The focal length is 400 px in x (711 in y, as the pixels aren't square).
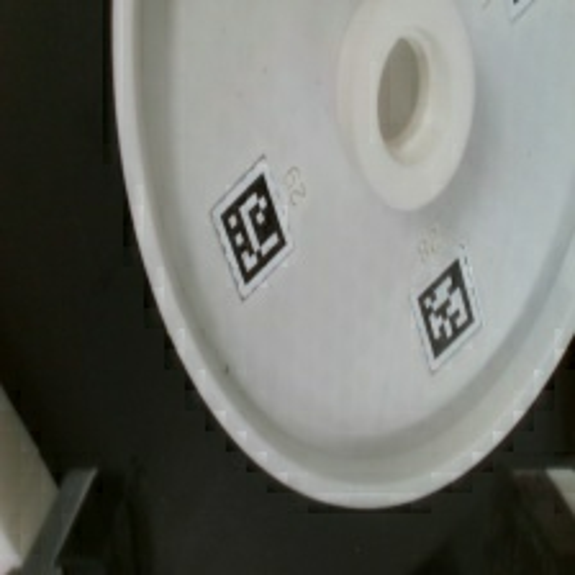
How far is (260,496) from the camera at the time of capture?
19.2 cm

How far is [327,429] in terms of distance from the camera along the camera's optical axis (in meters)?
0.187

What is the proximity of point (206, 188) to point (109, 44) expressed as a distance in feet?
0.149

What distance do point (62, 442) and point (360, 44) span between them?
0.154 metres

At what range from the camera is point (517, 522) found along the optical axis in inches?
2.95

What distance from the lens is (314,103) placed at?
0.159 metres

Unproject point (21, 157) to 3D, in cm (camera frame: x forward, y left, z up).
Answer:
(15.5, 10.3, 2.7)

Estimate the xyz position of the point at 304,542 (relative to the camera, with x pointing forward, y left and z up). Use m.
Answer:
(0.199, -0.006, -0.072)

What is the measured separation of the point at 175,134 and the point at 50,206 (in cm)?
5.2

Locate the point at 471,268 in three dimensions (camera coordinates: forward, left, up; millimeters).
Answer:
(178, -79, 4)

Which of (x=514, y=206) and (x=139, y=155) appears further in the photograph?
(x=514, y=206)

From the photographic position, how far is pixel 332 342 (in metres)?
0.179

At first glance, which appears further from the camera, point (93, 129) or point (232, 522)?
point (232, 522)

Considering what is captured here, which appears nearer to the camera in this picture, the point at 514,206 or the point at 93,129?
the point at 93,129

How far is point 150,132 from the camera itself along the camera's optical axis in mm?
153

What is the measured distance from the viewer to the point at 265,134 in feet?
0.525

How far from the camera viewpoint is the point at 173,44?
0.486 ft

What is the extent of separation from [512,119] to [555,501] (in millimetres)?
122

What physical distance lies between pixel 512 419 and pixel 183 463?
5.76 inches

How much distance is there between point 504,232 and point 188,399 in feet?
0.472

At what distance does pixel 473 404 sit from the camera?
7.50 inches
